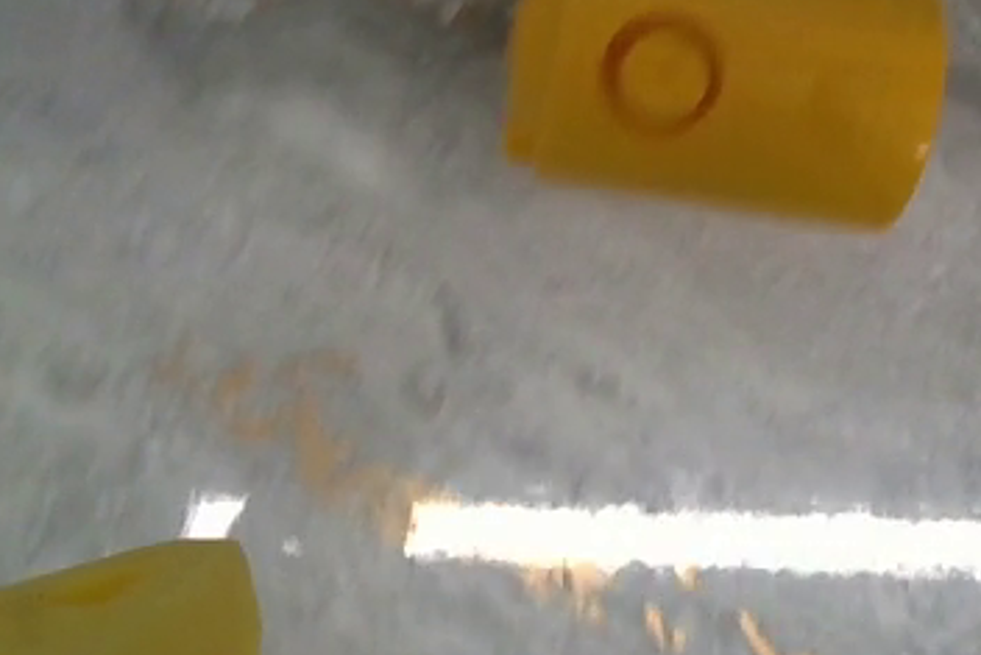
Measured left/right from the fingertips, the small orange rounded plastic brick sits 6 millimetres to the right.
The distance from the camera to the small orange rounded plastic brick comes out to 119 millimetres.
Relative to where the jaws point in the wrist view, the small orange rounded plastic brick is 32 millimetres up.
